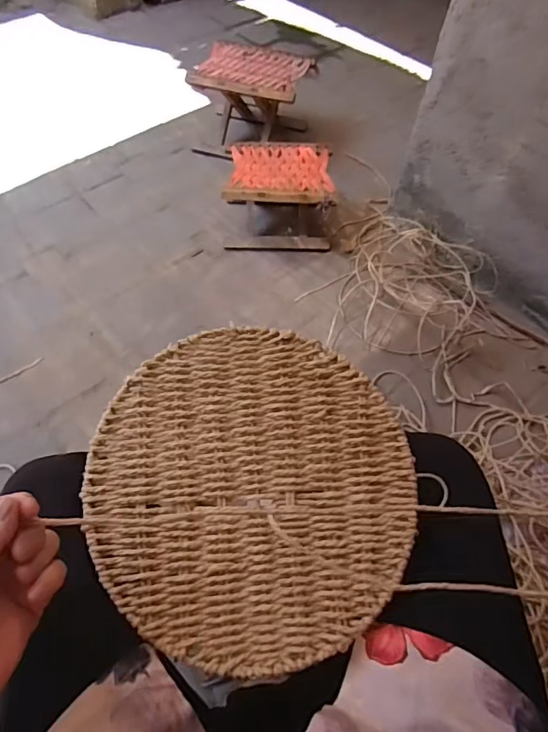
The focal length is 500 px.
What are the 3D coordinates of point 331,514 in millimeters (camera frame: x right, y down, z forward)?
(48, 127, 434)

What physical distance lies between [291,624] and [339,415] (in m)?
0.18

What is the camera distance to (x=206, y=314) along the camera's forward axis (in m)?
1.22

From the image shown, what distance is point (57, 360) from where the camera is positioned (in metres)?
1.12

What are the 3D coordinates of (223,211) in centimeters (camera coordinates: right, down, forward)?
(-14.8, -44.8, 143.2)

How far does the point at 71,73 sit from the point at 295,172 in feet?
4.12

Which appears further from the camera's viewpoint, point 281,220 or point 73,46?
point 73,46

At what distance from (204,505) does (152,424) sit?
8.3 cm

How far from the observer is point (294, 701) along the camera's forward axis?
55.9 centimetres

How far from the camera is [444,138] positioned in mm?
1195

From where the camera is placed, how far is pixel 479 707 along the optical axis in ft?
1.24

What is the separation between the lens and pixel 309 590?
1.370ft

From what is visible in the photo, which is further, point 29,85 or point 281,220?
point 29,85

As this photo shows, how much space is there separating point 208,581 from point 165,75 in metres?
2.03

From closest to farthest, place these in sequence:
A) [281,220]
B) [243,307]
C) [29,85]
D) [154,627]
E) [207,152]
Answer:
[154,627], [243,307], [281,220], [207,152], [29,85]

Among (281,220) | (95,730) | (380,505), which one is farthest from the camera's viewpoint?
(281,220)

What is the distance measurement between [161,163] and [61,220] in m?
0.38

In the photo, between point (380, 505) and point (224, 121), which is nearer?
point (380, 505)

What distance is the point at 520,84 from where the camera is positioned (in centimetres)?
101.4

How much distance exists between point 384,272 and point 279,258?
0.953 ft

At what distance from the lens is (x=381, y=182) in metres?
1.64

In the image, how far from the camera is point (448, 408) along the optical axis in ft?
3.69

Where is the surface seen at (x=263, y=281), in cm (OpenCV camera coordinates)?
(-3.2, -22.2, 130.8)
